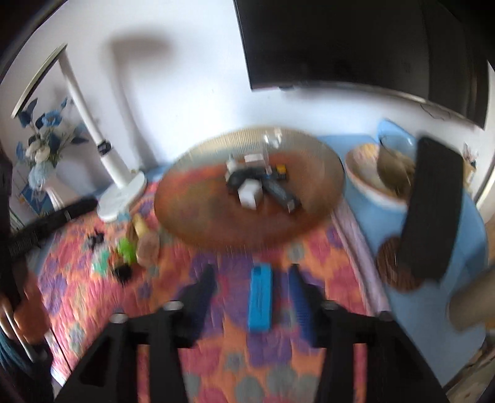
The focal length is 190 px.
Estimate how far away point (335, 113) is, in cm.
39.6
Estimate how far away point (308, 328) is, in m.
0.07
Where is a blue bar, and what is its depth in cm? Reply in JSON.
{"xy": [260, 298], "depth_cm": 19.5}
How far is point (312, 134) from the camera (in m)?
0.45
